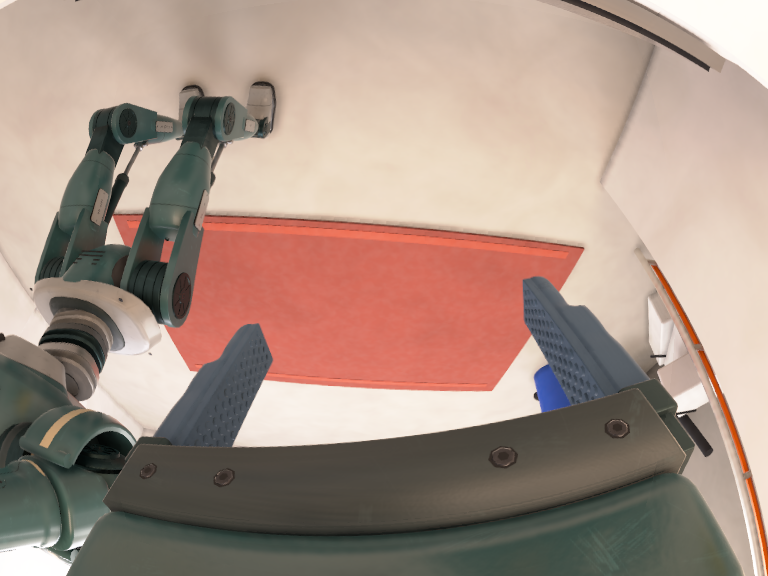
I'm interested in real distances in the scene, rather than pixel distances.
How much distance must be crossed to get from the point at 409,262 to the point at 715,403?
4.749ft

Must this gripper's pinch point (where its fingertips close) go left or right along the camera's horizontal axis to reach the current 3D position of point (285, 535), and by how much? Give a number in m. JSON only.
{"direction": "left", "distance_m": 0.018}

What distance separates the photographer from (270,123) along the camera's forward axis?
1145 millimetres

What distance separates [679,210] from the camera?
0.88m

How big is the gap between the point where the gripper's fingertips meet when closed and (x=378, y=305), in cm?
170.6

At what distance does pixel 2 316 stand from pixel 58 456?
2.65 metres

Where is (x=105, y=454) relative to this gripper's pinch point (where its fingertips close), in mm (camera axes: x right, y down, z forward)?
(-281, 152, 121)

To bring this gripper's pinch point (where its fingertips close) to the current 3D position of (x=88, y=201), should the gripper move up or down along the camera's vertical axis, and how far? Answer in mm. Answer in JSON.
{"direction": "up", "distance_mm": 195}

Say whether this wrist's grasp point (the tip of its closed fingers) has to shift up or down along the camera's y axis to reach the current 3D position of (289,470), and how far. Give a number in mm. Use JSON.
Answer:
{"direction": "down", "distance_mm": 18}

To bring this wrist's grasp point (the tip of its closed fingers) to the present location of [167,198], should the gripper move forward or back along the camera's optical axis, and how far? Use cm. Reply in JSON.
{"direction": "forward", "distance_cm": 43.6}

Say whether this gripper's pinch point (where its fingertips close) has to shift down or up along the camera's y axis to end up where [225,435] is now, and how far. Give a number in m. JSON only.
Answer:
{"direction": "down", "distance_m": 0.035}

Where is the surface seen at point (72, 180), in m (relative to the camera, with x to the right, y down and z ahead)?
(-0.672, -0.232, 0.581)

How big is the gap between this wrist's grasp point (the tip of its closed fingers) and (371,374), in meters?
2.29

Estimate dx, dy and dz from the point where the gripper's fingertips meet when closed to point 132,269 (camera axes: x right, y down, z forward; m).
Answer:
(-0.447, -0.047, 0.401)

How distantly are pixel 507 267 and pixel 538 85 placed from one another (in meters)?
0.85

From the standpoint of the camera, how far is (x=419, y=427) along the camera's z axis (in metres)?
3.13

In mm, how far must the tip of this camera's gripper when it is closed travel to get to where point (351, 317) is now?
1789

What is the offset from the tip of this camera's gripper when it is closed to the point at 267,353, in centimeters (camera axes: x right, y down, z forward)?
(-5.4, 1.4, 0.5)

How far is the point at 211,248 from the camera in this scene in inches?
61.57

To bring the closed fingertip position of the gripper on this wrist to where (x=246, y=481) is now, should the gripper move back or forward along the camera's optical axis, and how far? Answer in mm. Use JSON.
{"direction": "back", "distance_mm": 94}
